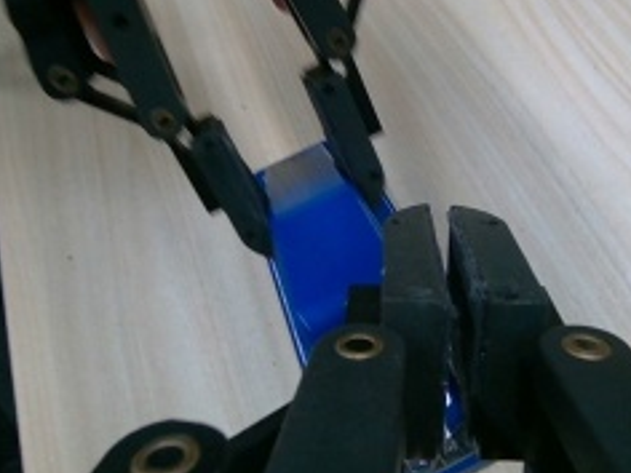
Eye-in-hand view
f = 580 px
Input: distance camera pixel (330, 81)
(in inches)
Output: 5.9
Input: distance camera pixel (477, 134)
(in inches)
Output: 9.2
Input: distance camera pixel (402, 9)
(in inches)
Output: 10.8
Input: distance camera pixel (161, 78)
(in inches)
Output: 5.6
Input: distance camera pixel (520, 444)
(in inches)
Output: 3.0
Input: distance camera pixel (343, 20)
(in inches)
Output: 5.6
